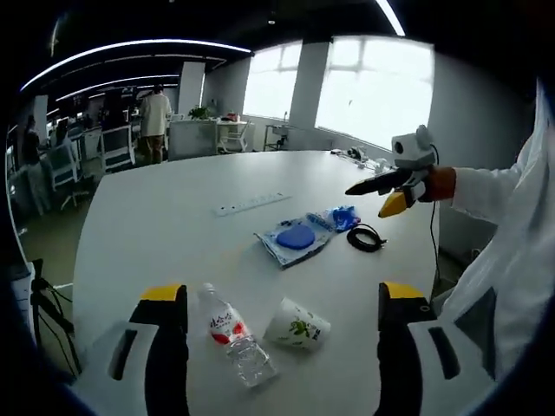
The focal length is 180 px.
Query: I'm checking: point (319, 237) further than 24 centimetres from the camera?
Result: yes
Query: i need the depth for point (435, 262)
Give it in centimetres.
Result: 43.2 centimetres
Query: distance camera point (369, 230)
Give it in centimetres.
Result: 56.0 centimetres
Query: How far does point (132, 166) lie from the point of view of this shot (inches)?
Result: 67.7 inches
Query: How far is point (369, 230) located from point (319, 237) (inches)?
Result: 8.5 inches
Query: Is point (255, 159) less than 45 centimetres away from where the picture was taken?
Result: no
